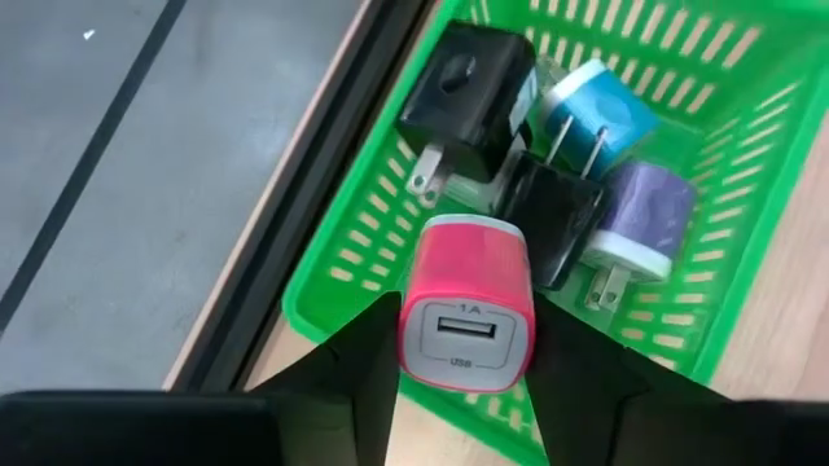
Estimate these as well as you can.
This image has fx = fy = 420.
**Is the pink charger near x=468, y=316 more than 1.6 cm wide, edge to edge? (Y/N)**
Y

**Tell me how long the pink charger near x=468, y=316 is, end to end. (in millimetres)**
43

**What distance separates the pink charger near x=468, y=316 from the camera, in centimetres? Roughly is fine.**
9

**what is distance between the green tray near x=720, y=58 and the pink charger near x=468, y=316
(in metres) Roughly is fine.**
0.13

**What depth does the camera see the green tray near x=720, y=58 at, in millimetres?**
139

